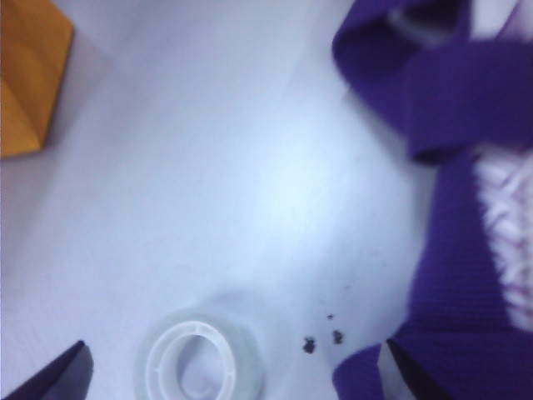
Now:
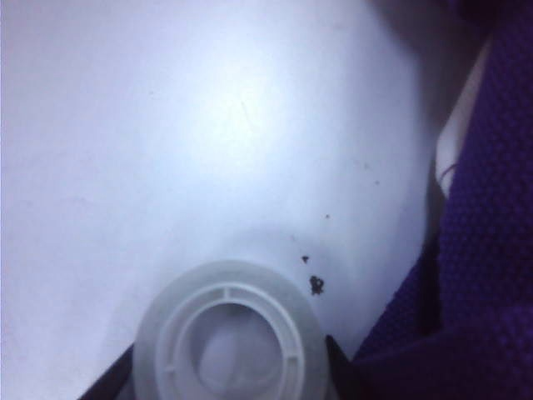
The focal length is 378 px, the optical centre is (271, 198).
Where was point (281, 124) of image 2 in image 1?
[314, 240]
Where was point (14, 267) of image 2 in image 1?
[146, 322]
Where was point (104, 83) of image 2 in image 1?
[210, 211]
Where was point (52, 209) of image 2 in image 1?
[172, 287]
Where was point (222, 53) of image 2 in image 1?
[281, 195]
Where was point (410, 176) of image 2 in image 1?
[400, 279]
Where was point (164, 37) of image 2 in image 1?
[247, 185]
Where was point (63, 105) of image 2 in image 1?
[186, 223]
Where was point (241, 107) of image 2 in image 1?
[290, 228]
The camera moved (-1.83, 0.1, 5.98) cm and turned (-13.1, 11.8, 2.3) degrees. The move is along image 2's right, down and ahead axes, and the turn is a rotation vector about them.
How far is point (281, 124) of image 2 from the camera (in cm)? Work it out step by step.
In image 1: (314, 240)
Lens distortion: small
Without the rotation = (314, 240) rotated by (13.1, -11.8, -2.3) degrees = (235, 153)
Disparity in x = 235 − 281 = -46 px
Pixels from centre = 235 − 271 = -36 px
Depth = (focal length × move right − pixels from centre × move ahead) / disparity = (378 × (-1.83) − (-36) × 5.98) / (-46) = (-691.74 − (-215.28)) / (-46) = -476.46 / (-46) = 10.4 cm
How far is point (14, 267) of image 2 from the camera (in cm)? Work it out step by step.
In image 1: (146, 322)
Lens distortion: small
Without the rotation = (146, 322) rotated by (13.1, -11.8, -2.3) degrees = (65, 245)
Disparity in x = 65 − 14 = 51 px
Pixels from centre = 65 − 271 = -206 px
Depth = (focal length × move right − pixels from centre × move ahead) / disparity = (378 × (-1.83) − (-206) × 5.98) / 51 = (-691.74 − (-1231.88)) / 51 = 540.14 / 51 = 10.6 cm
